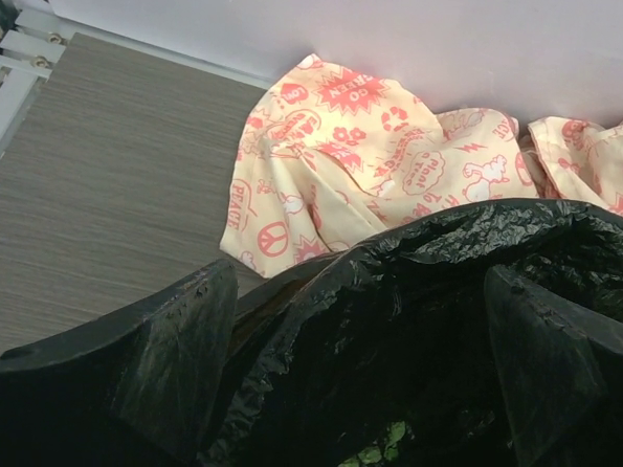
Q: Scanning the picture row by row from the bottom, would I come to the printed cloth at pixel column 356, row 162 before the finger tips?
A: No.
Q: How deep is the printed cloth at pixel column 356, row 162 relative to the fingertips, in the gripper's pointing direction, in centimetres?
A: Roughly 21.9 centimetres.
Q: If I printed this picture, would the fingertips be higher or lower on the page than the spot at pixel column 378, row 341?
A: Higher.
